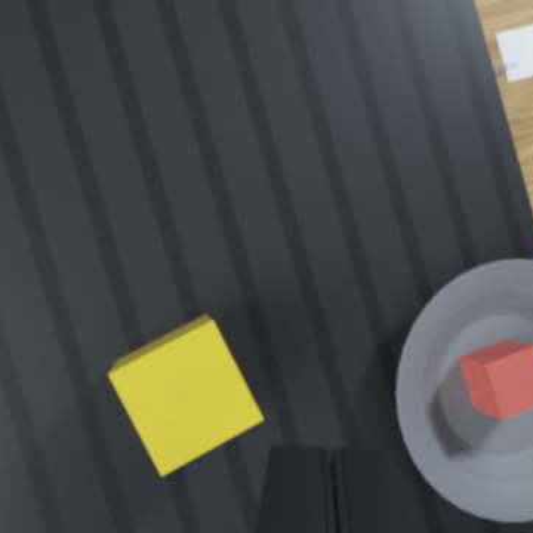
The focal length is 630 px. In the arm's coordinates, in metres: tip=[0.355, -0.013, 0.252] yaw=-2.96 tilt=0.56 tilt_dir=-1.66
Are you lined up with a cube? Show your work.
Cube: pixel (184, 394)
Spot straight below the gripper: (222, 344)
Offset right in the picture ≈ -0.021 m
Offset up in the picture ≈ -0.017 m
Picture right, in the arm's axes = (cos(yaw), sin(yaw)) = (cos(-2.96), sin(-2.96)) = (-0.984, -0.181)
Picture up, in the arm's axes = (-sin(yaw), cos(yaw)) = (0.181, -0.984)
Move = offset right · picture right + offset up · picture up = -0.021 · (-0.984, -0.181) + (-0.017) · (0.181, -0.984) = (0.018, 0.021) m
Goal = tip + move = (0.355, -0.013) + (0.018, 0.021) = (0.373, 0.008) m
Length of the move = √(0.018² + 0.021²) = 0.028 m
Lined up (within 0.02 m)? 0.028 ≥ 0.02, so no
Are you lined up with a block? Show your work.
Block: pixel (505, 378)
Spot straight below the gripper: (222, 344)
Offset right in the picture ≈ 0.149 m
Offset up in the picture ≈ -0.012 m
Picture right, in the arm's axes = (cos(yaw), sin(yaw)) = (cos(-2.96), sin(-2.96)) = (-0.984, -0.181)
Picture up, in the arm's axes = (-sin(yaw), cos(yaw)) = (0.181, -0.984)
Move = offset right · picture right + offset up · picture up = 0.149 · (-0.984, -0.181) + (-0.012) · (0.181, -0.984) = (-0.149, -0.015) m
Goal = tip + move = (0.355, -0.013) + (-0.149, -0.015) = (0.206, -0.028) m
Length of the move = √((-0.149)² + (-0.015)²) = 0.150 m
Lined up (within 0.02 m)? 0.150 ≥ 0.02, so no
